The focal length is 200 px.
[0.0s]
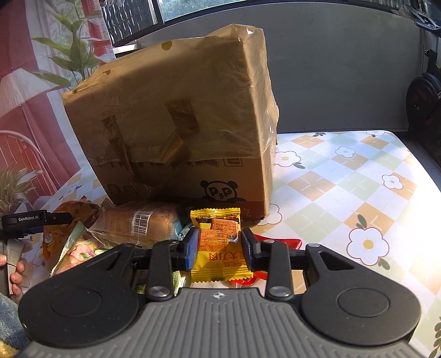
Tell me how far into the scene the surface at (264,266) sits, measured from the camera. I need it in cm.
9.3 centimetres
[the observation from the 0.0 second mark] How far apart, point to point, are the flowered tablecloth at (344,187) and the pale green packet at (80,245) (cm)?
35.2 centimetres
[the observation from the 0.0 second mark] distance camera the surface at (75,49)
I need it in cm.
50.9 centimetres
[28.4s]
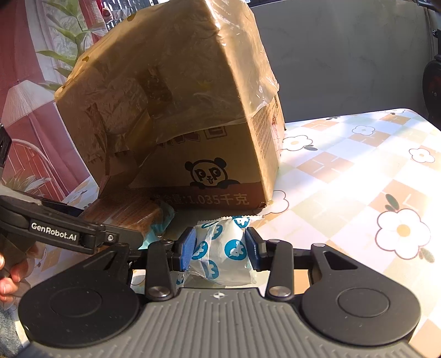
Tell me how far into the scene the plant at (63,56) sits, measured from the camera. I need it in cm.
48.7 centimetres
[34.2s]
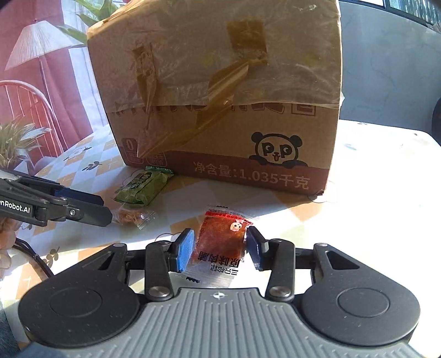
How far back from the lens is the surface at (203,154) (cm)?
22.4 centimetres
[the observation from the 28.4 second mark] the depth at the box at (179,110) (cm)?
16.9 centimetres
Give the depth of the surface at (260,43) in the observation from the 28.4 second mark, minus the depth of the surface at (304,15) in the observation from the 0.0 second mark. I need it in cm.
-67.7 centimetres
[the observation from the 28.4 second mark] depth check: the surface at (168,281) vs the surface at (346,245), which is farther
the surface at (346,245)
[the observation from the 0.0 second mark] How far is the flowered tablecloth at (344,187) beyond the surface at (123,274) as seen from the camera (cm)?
20.2 centimetres
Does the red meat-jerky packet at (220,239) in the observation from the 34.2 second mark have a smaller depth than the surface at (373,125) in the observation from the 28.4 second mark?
yes
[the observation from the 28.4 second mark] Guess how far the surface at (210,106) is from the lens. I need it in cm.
15.8 centimetres
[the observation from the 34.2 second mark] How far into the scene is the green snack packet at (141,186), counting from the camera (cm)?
22.5 centimetres
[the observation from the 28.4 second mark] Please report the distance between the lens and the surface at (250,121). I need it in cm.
16.1 centimetres
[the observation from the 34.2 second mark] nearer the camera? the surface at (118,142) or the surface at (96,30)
the surface at (96,30)
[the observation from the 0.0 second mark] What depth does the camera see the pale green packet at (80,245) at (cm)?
17.5 centimetres
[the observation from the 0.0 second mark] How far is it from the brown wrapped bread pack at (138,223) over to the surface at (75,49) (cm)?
77.1 centimetres
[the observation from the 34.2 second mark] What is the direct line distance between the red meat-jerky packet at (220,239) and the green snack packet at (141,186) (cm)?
12.8 centimetres
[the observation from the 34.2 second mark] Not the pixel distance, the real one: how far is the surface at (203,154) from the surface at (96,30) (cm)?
22.1 centimetres
